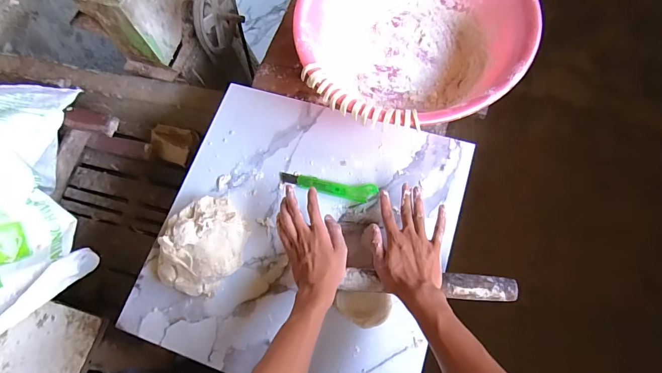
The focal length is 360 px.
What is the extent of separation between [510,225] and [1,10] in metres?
1.97

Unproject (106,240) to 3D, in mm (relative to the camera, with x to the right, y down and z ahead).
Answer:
(-643, 153, 1038)

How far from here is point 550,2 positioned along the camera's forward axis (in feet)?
5.71

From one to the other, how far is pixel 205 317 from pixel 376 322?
27.7 centimetres

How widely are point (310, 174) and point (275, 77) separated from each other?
9.23 inches

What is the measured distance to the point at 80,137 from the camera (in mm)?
1033

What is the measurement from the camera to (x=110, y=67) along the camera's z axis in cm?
161.0

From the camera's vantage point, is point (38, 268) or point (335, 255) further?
point (38, 268)

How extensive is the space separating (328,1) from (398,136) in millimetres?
300

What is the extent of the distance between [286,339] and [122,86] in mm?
936

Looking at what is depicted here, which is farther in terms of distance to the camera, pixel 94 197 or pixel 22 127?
pixel 94 197

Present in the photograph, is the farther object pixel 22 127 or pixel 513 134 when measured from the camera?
pixel 513 134

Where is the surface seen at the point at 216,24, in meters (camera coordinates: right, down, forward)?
(-0.314, -0.442, 0.995)

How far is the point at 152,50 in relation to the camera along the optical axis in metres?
0.91

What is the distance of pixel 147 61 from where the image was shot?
97.0cm

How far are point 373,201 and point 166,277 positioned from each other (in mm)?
365

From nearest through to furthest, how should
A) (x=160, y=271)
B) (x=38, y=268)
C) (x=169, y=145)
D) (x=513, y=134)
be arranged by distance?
(x=160, y=271) < (x=38, y=268) < (x=169, y=145) < (x=513, y=134)

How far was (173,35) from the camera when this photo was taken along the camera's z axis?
38.37 inches

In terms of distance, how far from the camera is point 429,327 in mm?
450

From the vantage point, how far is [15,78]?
1080mm

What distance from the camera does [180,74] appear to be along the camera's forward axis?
3.235 ft

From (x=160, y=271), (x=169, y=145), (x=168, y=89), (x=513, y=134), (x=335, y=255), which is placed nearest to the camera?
(x=335, y=255)

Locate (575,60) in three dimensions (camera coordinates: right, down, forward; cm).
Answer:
(120.0, -61.8, 177.9)
